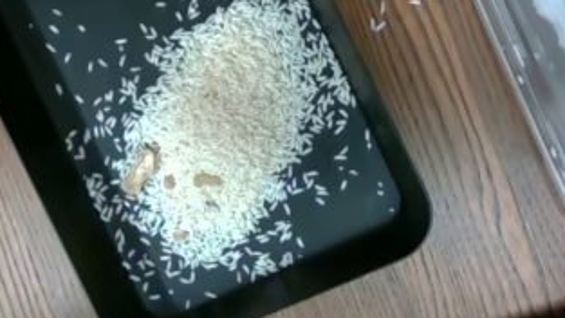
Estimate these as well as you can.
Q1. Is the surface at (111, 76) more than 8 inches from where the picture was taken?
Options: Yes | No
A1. Yes

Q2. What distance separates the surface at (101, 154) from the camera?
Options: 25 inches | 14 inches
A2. 14 inches

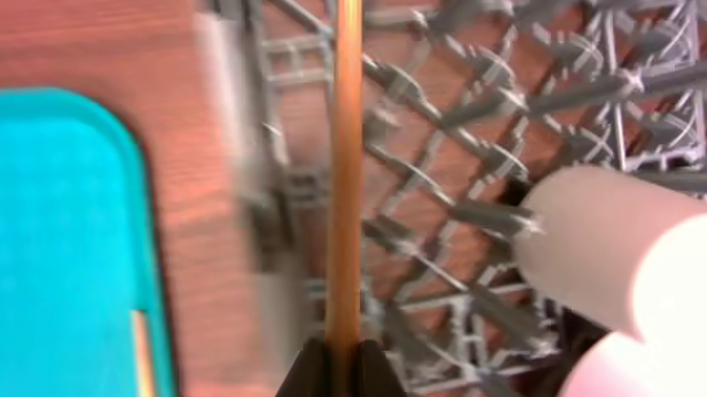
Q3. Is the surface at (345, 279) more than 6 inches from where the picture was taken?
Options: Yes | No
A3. No

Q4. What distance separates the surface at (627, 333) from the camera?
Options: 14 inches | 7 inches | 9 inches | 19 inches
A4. 7 inches

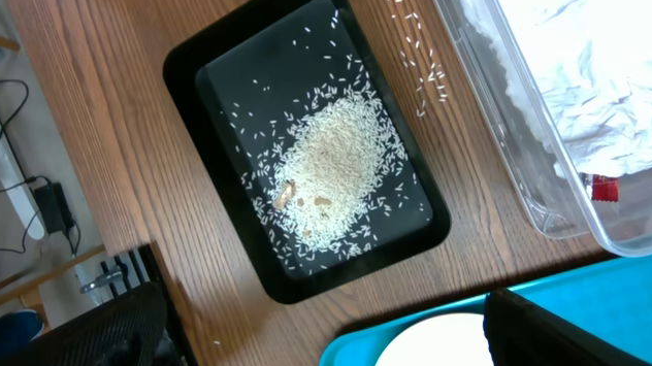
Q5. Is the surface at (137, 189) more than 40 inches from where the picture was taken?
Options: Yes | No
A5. No

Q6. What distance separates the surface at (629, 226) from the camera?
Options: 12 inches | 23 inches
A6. 12 inches

